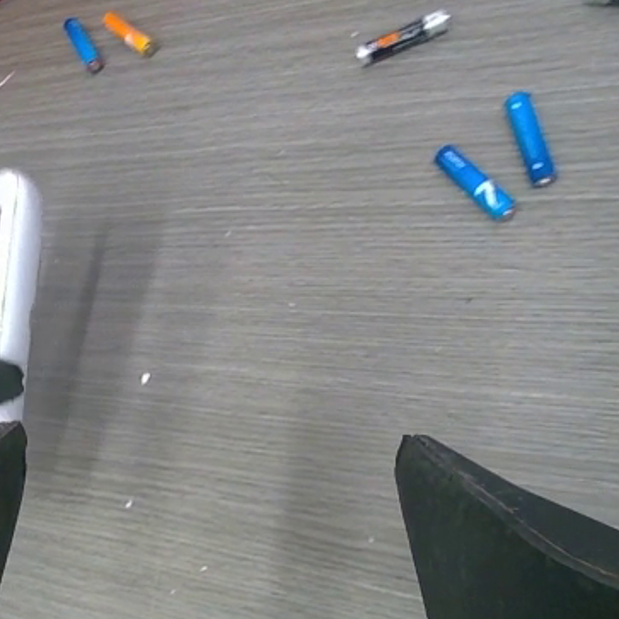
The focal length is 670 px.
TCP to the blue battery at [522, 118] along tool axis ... 17.8 cm
